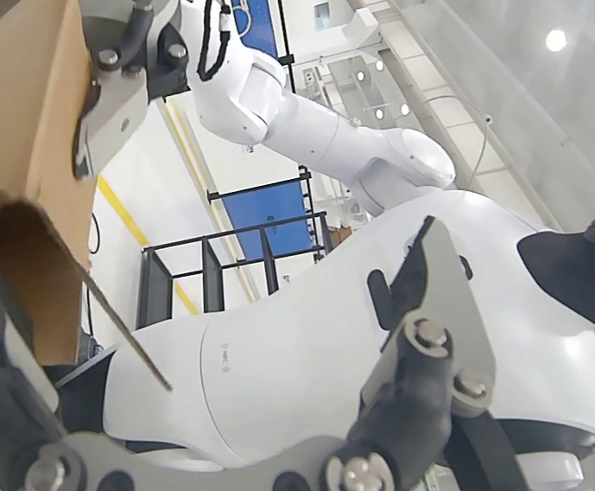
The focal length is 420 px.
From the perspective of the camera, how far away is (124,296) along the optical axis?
2.024m

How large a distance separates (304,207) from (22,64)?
4095 millimetres

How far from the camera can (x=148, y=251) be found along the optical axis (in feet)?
7.690

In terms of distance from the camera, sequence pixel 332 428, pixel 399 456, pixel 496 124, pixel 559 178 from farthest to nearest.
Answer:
pixel 496 124 > pixel 559 178 > pixel 332 428 > pixel 399 456

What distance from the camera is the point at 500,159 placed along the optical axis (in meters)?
5.118

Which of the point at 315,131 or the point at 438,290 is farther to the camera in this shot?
the point at 315,131

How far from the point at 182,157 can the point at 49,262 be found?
373.9 cm

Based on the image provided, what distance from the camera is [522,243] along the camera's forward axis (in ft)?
1.612

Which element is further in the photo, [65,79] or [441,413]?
[65,79]

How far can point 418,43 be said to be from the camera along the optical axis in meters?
5.730

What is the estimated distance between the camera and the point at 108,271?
6.224ft

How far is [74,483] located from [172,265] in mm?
2775

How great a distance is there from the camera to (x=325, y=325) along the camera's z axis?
517 millimetres

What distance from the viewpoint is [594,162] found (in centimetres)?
431.4

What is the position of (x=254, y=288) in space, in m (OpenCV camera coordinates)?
(-0.472, 0.467, 4.596)

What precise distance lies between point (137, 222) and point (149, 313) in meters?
0.553

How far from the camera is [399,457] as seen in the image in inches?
2.86

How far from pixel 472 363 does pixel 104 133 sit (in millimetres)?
132

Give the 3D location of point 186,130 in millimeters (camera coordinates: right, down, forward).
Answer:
(-1065, -1116, 3842)

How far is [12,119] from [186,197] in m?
3.546

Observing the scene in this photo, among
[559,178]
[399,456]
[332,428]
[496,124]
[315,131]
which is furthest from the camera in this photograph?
[496,124]

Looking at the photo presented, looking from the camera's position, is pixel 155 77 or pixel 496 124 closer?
pixel 155 77

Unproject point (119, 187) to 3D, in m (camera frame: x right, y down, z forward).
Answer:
(-0.999, -0.323, 2.200)
